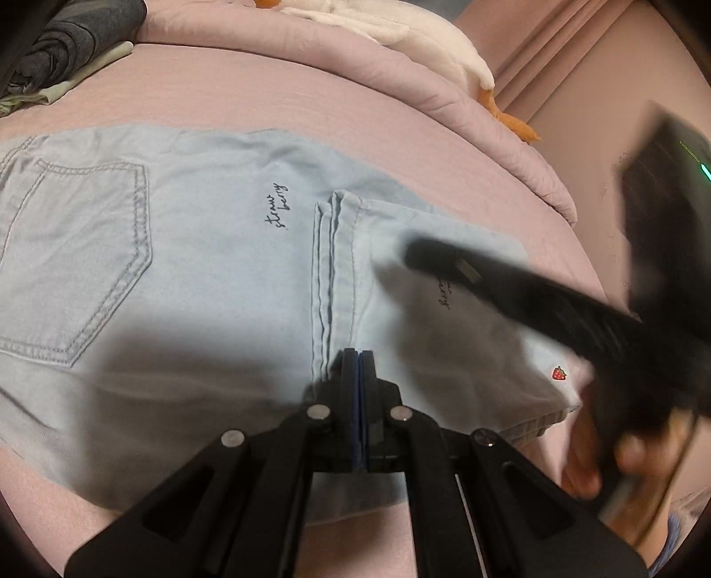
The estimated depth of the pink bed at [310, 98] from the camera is 25 centimetres.
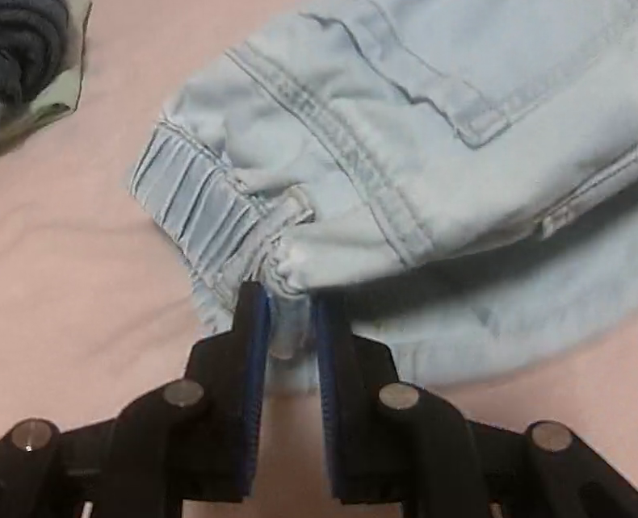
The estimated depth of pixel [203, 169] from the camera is 16 centimetres.
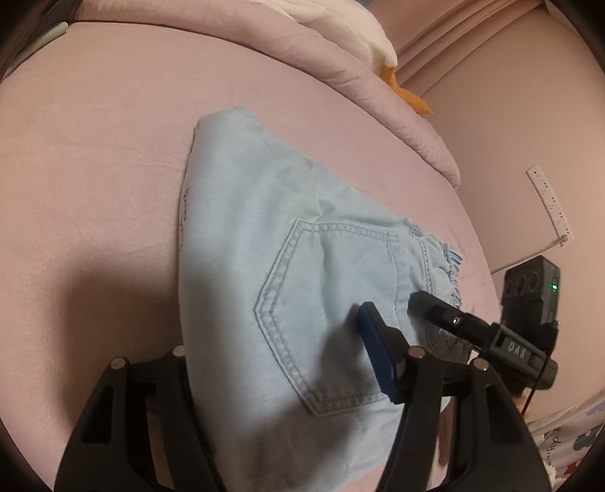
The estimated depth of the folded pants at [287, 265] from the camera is 11 centimetres.
